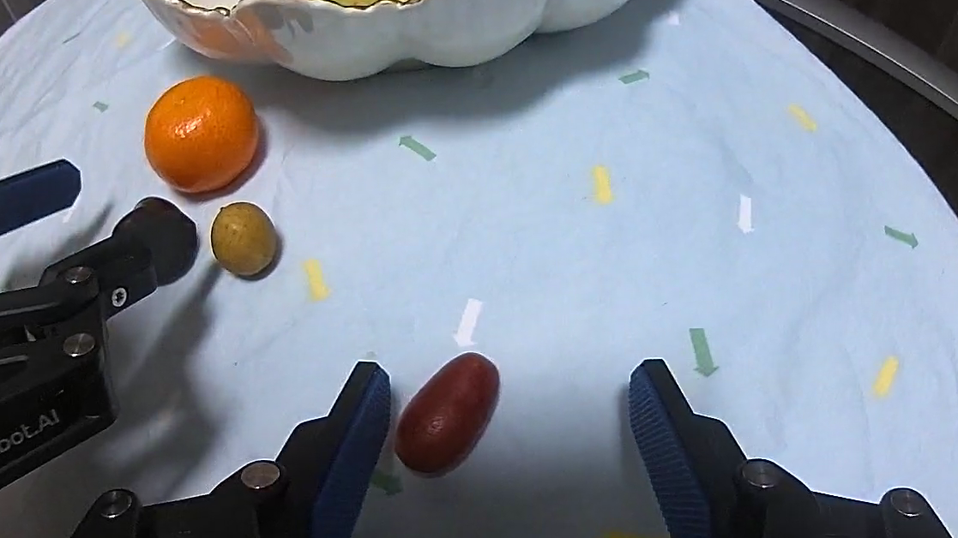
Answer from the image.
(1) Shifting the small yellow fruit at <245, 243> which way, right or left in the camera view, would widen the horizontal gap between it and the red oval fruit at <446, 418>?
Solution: Left.
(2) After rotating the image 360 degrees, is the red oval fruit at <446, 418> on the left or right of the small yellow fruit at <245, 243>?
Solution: Right.
